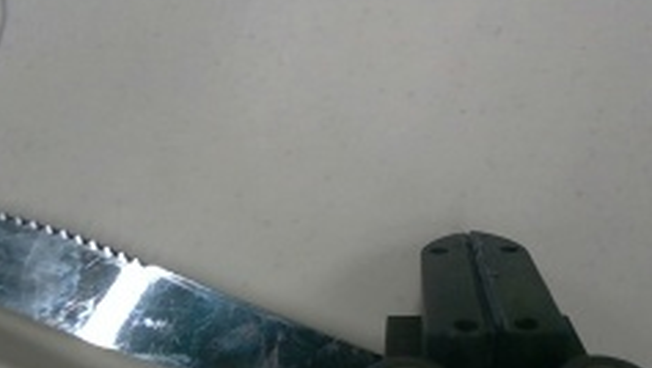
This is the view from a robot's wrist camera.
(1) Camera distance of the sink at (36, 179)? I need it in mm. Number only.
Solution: not visible
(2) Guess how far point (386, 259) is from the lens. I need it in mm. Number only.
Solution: 110
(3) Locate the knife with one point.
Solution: (97, 295)
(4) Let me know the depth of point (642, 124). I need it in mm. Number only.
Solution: 114
